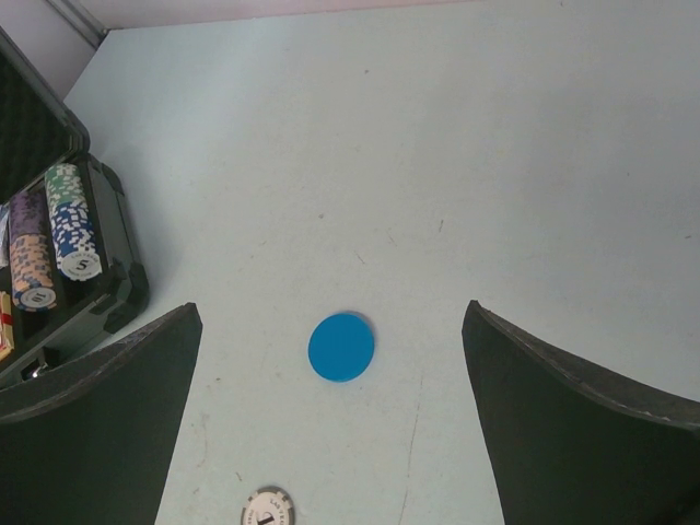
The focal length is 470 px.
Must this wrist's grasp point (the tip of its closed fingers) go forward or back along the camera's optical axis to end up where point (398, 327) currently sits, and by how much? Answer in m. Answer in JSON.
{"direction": "forward", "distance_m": 0.186}

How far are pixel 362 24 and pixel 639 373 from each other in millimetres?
413

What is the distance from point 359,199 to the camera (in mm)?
397

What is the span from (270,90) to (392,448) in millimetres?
384

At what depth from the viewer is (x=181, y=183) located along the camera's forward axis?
0.498 metres

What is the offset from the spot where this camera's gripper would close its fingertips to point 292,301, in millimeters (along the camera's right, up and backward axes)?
(-40, -14, -230)

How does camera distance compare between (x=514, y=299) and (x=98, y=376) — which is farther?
(x=514, y=299)

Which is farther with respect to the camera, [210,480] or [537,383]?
[210,480]

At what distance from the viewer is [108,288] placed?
1.293ft

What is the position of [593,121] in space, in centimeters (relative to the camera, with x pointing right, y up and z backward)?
(17.7, 10.2, -34.7)

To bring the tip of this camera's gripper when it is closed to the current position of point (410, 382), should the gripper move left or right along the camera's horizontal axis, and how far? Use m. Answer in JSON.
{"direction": "right", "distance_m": 0.047}

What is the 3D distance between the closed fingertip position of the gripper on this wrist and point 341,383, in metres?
0.197

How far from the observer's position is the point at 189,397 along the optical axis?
37.6 cm

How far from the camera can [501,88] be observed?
15.40 inches

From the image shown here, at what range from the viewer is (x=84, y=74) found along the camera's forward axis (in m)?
0.700

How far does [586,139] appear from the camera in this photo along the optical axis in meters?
0.343

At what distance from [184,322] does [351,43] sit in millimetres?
435

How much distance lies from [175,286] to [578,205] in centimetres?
34.3

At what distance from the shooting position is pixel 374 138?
16.53 inches

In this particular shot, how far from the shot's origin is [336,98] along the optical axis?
460 millimetres

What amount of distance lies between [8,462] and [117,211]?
18.25 inches

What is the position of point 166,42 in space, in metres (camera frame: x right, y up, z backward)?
(-0.255, 0.306, -0.643)

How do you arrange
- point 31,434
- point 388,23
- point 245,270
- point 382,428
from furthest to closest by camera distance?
point 388,23 > point 245,270 > point 382,428 > point 31,434

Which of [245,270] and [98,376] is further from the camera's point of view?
[245,270]

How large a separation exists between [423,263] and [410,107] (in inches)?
6.07

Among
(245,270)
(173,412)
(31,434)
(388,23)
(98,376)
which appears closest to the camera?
(31,434)

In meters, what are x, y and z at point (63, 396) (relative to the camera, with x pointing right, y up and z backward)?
(-0.048, -0.022, -0.076)
